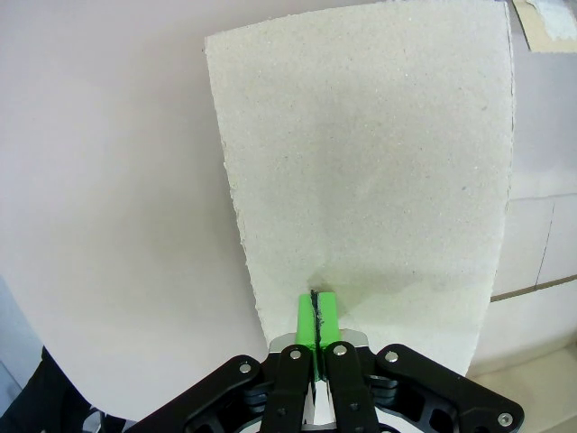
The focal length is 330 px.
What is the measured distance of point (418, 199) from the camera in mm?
119

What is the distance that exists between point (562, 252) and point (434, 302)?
209 mm

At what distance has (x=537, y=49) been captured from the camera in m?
0.160

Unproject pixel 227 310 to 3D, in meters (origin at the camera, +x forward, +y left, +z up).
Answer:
(0.279, 0.052, -0.080)

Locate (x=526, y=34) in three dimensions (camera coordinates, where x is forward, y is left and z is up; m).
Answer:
(0.157, -0.168, 0.130)

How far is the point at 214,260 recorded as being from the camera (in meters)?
0.257

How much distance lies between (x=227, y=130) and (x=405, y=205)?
77 mm

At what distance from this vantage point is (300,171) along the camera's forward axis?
0.419ft

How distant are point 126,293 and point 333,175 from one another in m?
0.250

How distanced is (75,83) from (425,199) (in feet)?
0.831

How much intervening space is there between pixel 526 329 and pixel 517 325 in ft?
0.064

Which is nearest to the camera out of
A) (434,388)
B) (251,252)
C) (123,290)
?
(434,388)

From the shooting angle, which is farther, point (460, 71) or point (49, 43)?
point (49, 43)

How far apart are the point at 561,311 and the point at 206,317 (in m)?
0.374

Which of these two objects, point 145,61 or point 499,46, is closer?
point 499,46

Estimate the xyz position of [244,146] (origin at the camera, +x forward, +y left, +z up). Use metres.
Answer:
(0.129, 0.017, 0.030)

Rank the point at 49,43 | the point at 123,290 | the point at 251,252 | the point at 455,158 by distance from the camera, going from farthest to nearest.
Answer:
1. the point at 123,290
2. the point at 49,43
3. the point at 251,252
4. the point at 455,158

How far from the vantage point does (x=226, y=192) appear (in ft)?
0.760

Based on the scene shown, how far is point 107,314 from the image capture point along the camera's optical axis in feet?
0.987

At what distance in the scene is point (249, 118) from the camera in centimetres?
12.3

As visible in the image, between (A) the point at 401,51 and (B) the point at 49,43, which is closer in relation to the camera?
(A) the point at 401,51

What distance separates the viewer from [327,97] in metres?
0.112

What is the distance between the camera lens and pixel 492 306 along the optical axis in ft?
0.832
